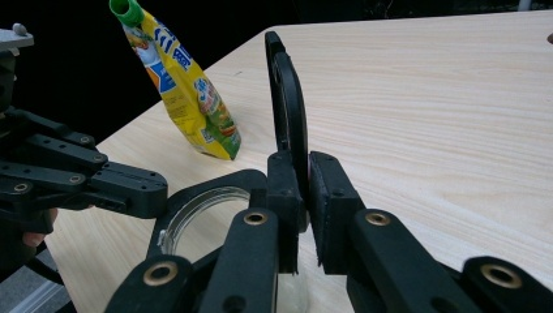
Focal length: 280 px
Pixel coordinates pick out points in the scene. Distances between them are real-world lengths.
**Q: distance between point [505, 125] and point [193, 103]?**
My estimate is 11.5 in.

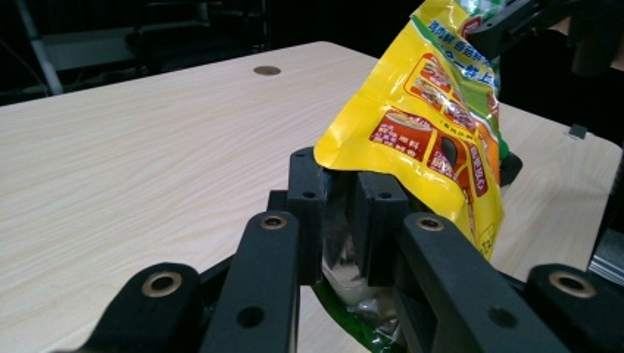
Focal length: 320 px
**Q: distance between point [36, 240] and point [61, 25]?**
My estimate is 70.6 in.

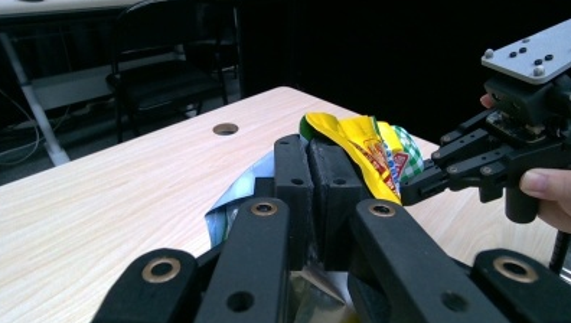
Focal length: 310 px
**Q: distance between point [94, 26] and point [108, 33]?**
My estimate is 3.1 in.

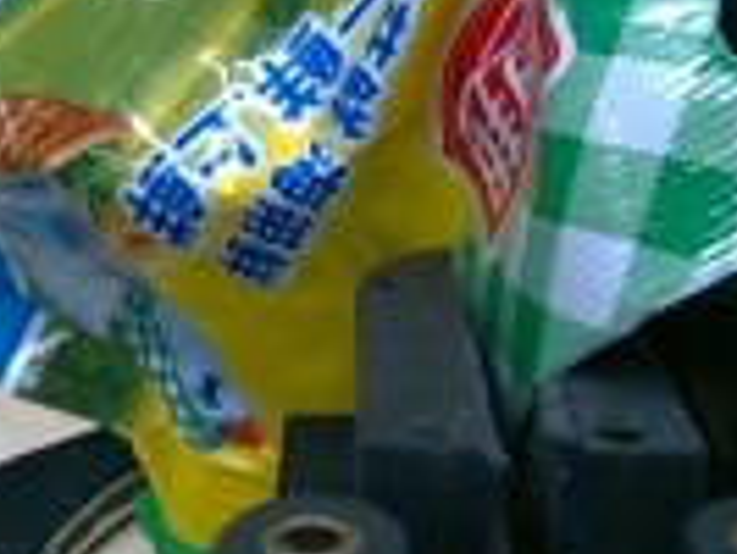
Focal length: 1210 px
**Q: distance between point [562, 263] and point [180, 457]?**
My estimate is 3.4 in.

